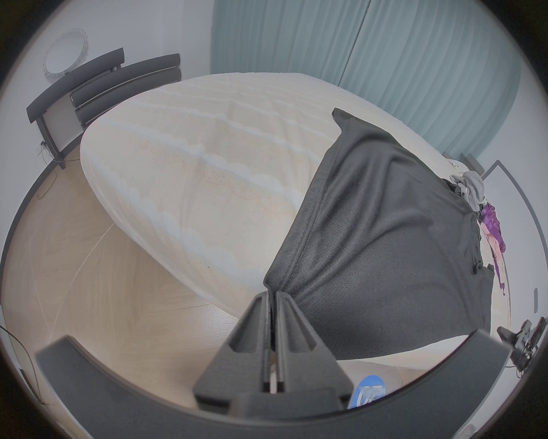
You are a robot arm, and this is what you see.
Q1. Say the depth of point column 347, row 183.
1) 6 in
2) 3 in
A1. 1

Q2. Where along the depth axis is point column 383, row 125, counting from the camera?
1) 9 in
2) 15 in
3) 5 in
A2. 2

Q3. Let me know the depth of point column 363, row 170.
1) 6 in
2) 12 in
A3. 1

